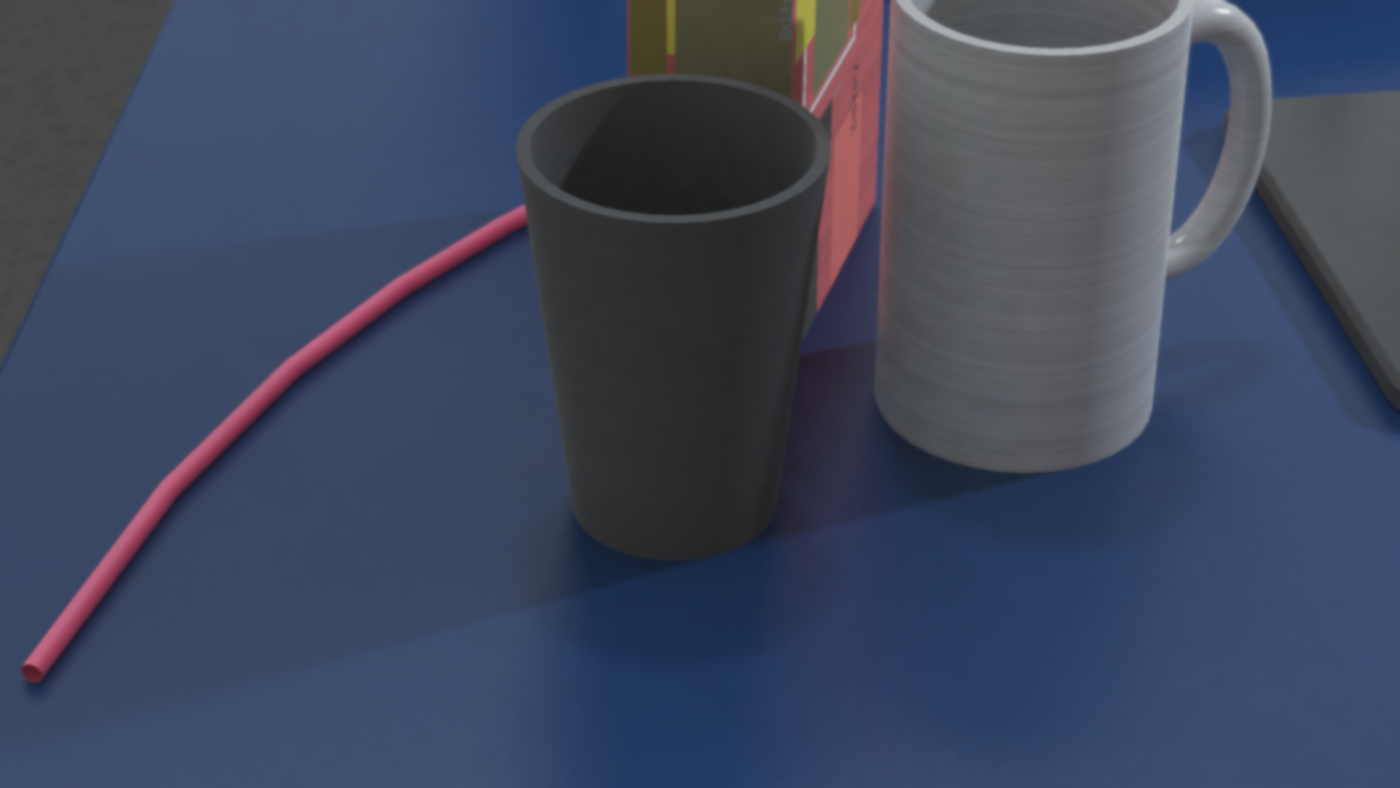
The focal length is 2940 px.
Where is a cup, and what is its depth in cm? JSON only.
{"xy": [674, 299], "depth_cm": 61.3}
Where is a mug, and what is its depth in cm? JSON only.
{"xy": [1044, 216], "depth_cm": 65.2}
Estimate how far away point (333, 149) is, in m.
0.824
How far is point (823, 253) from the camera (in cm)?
74.4
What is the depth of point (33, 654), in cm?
62.3
